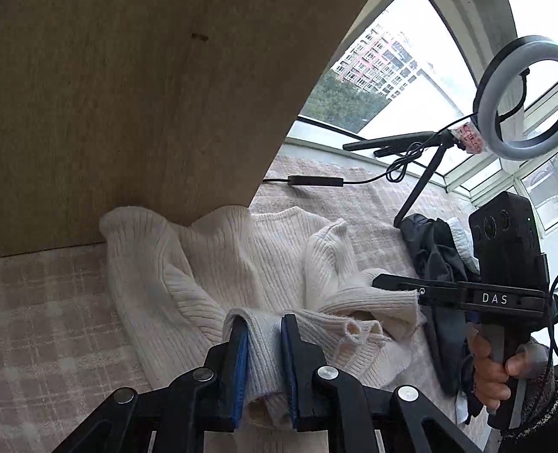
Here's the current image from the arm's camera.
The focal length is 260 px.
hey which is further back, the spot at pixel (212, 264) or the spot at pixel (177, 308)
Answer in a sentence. It's the spot at pixel (212, 264).
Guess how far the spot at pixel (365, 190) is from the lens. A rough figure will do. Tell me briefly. 40 cm.
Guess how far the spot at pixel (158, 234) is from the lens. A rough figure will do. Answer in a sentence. The camera is 15 cm from the spot at pixel (158, 234).
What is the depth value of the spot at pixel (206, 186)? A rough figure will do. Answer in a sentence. It's about 17 cm away.
